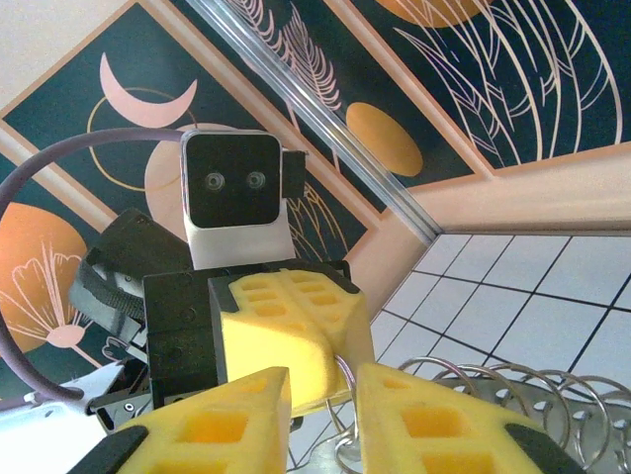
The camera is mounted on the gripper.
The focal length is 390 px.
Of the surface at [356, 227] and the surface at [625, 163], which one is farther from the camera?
surface at [356, 227]
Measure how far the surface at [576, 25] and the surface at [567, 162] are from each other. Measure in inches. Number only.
7
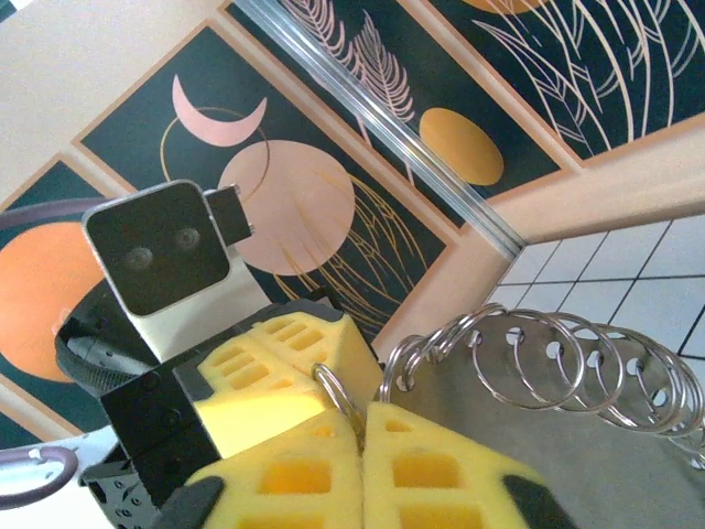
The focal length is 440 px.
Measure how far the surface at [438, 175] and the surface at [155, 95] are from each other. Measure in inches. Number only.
21
